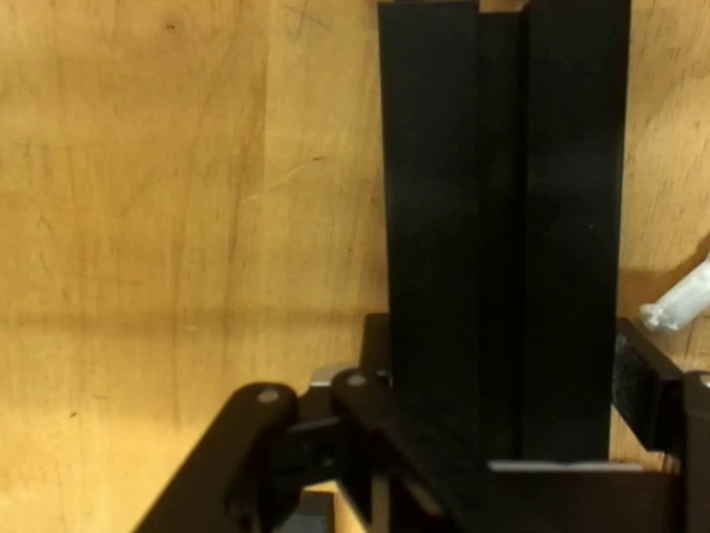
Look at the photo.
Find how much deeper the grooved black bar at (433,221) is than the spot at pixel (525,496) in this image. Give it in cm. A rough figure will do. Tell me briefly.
I'd say 6 centimeters.
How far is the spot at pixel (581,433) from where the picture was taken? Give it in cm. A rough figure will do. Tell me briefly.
It's roughly 15 centimeters from the lens.
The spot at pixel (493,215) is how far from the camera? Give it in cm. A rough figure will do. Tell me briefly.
Depth: 15 centimeters.
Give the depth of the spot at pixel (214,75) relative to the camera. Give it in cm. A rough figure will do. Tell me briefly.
18 centimeters.
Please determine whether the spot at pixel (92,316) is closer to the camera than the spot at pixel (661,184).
no
